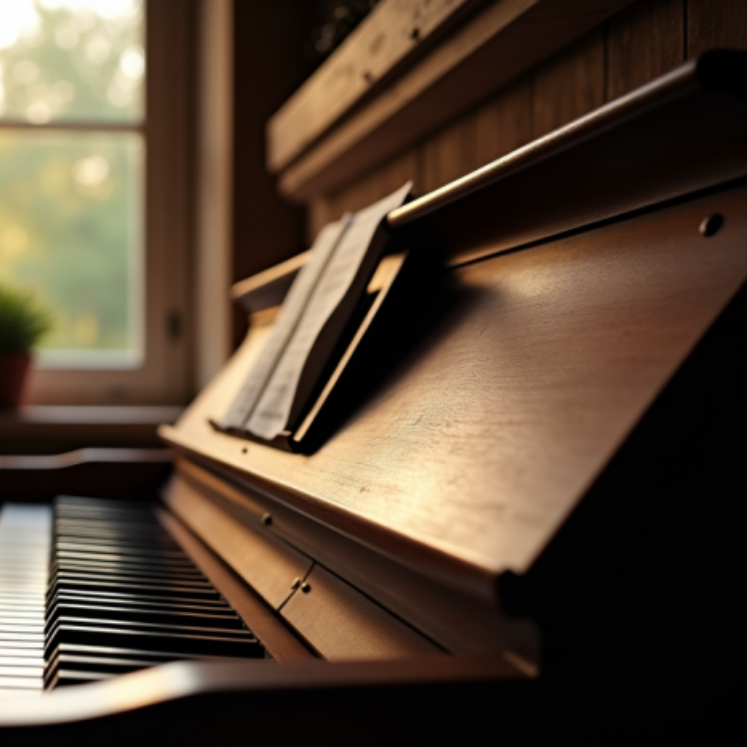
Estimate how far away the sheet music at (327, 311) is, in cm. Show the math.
Edge pixels: (385, 197), (263, 439)
True span ~ 32.4 cm
Span in the image = sqrt((385 - 263)**2 + (439 - 197)**2) = 271 px
Focal length ~ 1100 px
Depth = focal length * true span / span in the image = 1100 * 32.4 / 271 = 131.5 cm
